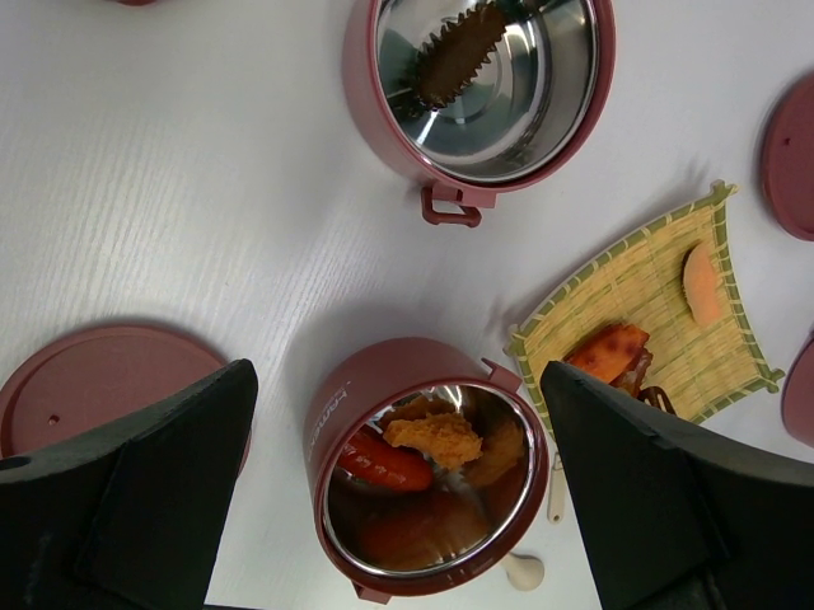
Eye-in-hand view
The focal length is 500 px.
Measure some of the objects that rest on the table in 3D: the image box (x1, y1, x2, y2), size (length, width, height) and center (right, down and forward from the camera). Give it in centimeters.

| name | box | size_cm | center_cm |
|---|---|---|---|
| red metal food container | [303, 338, 548, 602] | [14.4, 14.2, 9.5] | [0.5, 9.7, 32.8] |

